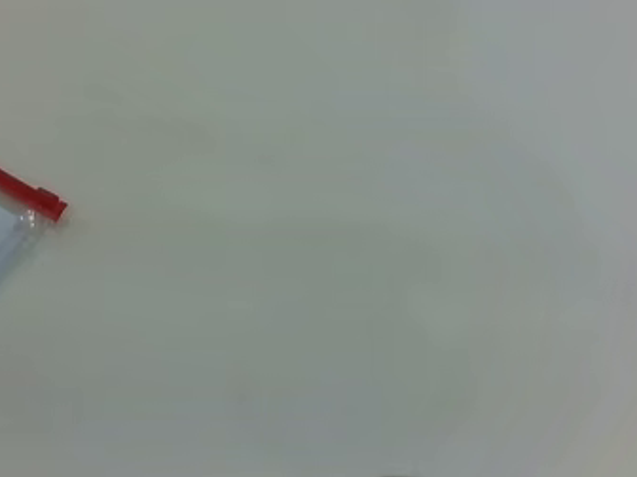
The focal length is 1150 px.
Question: Tell me the distance from the camera to pixel (x=507, y=243). Answer in cm. Digits only.
Answer: 55.9

Question: depth of pixel (x=476, y=296)
Answer in cm. Digits only.
Answer: 54.2

Question: Of pixel (x=607, y=125) and pixel (x=135, y=334), is the latter farther from the camera?
Answer: Nope

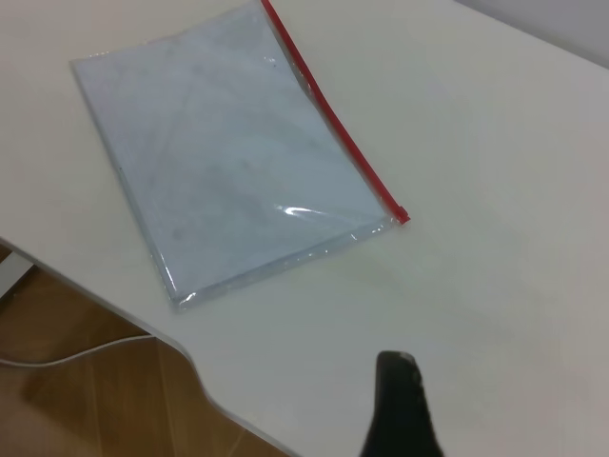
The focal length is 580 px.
Question: Tell me the distance from the camera to pixel (x=262, y=417). Answer in cm. Digits only.
Answer: 45.1

Question: depth of pixel (x=323, y=322)
Answer in cm. Digits only.
Answer: 49.7

Question: Of pixel (x=448, y=98) and pixel (x=365, y=235), is the latter farther from the camera?
Answer: Nope

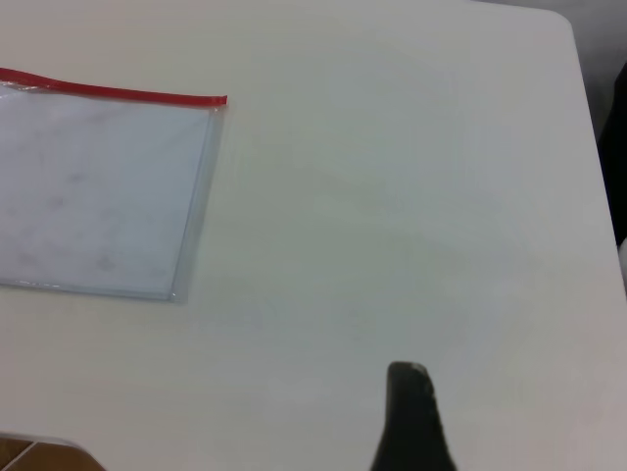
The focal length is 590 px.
Question: Tell me the distance from the camera to pixel (x=54, y=334). Answer in cm. Digits only.
Answer: 48.3

Question: depth of pixel (x=542, y=230)
Answer in cm. Digits only.
Answer: 56.0

Question: Of pixel (x=192, y=402) and pixel (x=427, y=420), is the latter farther from the camera?
Answer: Nope

